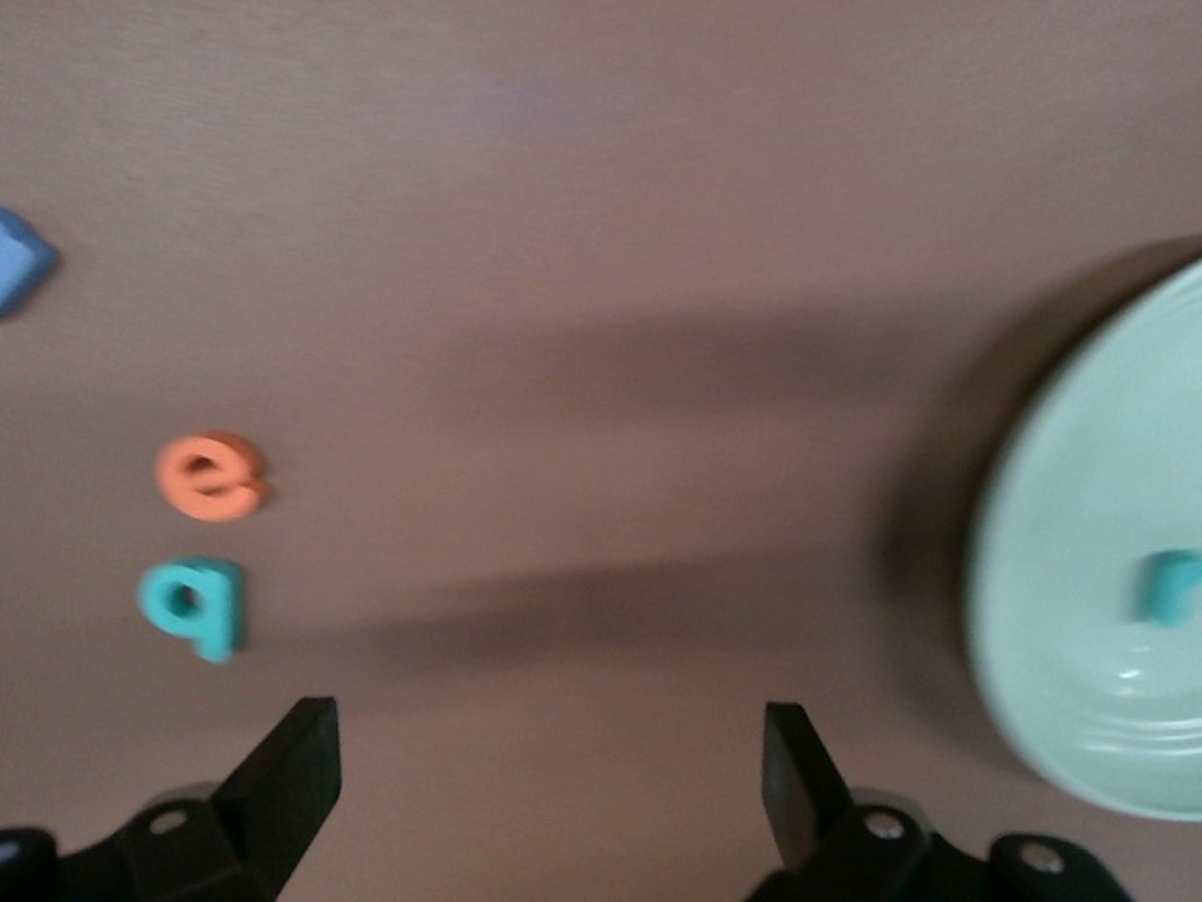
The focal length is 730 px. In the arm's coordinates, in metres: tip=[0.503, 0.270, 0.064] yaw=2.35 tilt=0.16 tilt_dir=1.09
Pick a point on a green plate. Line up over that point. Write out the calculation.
Green plate: pixel (1099, 566)
Spot straight below the gripper: (558, 581)
Gap right in the image ≈ 0.177 m
Gap up in the image ≈ 0.000 m
Image right, in the arm's axes = (cos(yaw), sin(yaw)) = (cos(2.35), sin(2.35)) = (-0.703, 0.711)
Image up, in the arm's axes = (-sin(yaw), cos(yaw)) = (-0.711, -0.703)
Move = gap right × image right + gap up × image up = 0.177 × (-0.703, 0.711) + 0.000 × (-0.711, -0.703) = (-0.124, 0.126) m
New position = tip + move = (0.503, 0.270) + (-0.124, 0.126) = (0.379, 0.396) m
Distance to move = √((-0.124)² + 0.126²) = 0.177 m
Lined up to begin with (within 0.02 m)? 0.177 ≥ 0.02, so no
